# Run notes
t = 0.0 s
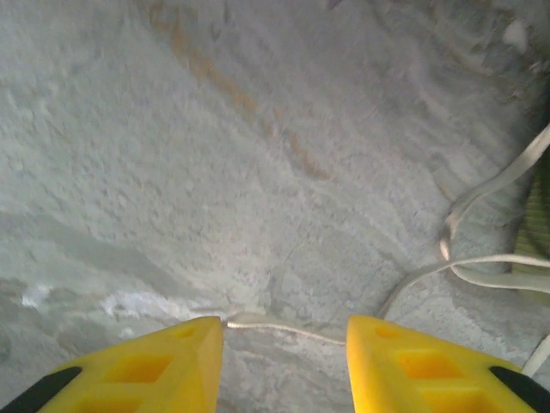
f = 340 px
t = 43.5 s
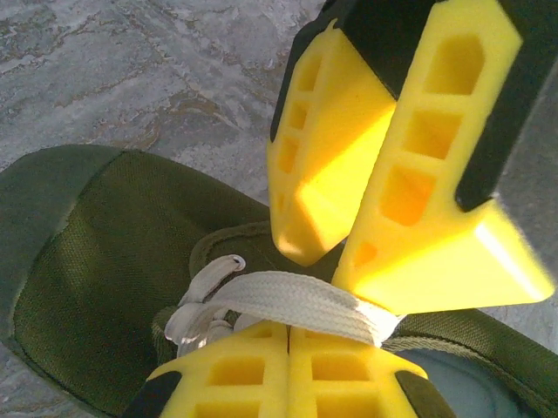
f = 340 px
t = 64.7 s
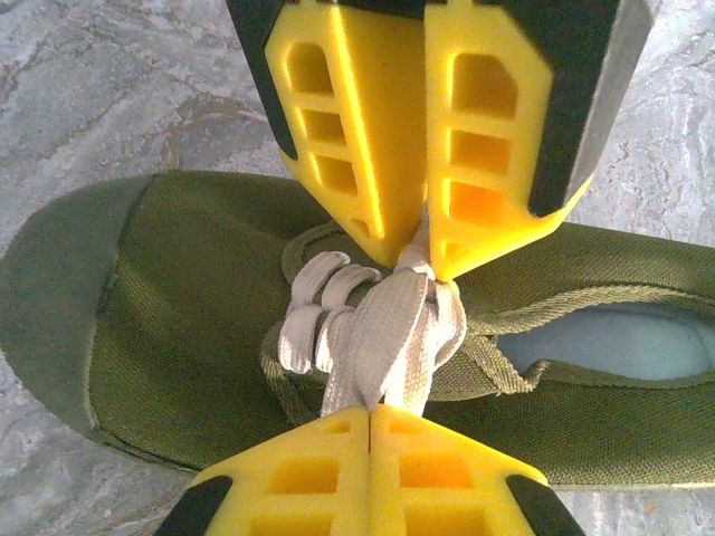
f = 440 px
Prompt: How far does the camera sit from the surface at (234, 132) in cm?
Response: 20.9

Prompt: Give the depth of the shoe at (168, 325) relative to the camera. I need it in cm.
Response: 12.9

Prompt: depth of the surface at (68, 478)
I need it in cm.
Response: 14.0

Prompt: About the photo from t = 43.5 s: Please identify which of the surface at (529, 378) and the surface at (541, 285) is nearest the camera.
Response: surface at (541, 285)

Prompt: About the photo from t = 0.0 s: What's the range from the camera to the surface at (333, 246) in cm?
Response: 19.5

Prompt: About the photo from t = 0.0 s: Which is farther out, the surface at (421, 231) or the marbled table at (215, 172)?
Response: surface at (421, 231)

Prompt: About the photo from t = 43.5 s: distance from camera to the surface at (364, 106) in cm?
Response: 9.7

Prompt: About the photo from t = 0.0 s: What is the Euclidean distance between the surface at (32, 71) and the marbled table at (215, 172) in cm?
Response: 8.6

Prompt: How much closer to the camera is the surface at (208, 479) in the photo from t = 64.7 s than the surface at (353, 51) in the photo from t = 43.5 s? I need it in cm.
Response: 2.8

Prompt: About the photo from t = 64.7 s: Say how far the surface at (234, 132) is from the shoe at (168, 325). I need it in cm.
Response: 11.4

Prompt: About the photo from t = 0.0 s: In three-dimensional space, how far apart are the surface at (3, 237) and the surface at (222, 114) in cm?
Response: 10.9

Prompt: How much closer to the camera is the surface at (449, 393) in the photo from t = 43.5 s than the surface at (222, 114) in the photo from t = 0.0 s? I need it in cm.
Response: 3.0

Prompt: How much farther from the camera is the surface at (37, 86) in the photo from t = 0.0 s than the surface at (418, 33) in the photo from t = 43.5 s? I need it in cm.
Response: 4.1

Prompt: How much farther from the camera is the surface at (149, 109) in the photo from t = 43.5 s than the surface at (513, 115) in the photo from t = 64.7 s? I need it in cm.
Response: 14.4

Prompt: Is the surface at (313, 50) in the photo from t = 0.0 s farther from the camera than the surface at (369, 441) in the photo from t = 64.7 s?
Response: Yep

